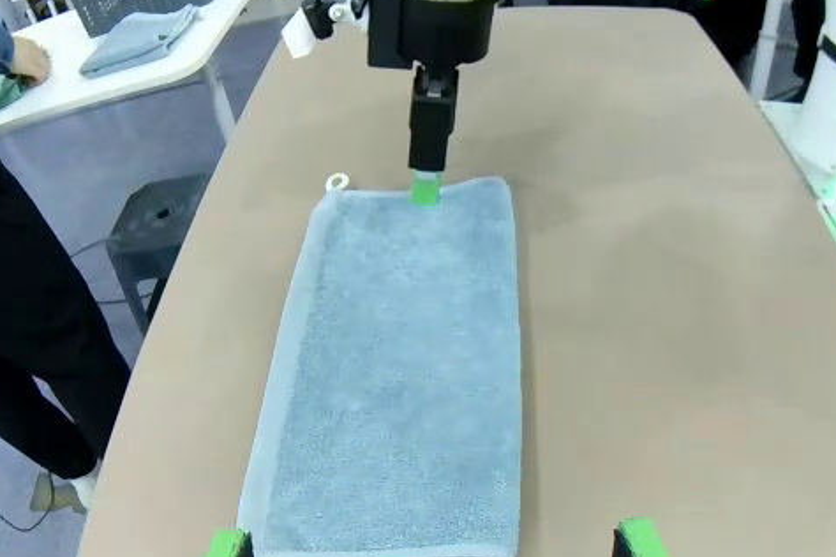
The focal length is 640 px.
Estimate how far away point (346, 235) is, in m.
0.542
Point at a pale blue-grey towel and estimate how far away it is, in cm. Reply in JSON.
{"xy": [392, 374], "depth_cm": 44.5}
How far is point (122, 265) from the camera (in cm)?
136.8
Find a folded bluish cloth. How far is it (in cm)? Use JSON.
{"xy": [138, 41], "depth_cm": 84.6}
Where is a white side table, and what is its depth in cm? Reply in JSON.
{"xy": [226, 11], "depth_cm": 98.3}
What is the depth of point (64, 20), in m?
1.178
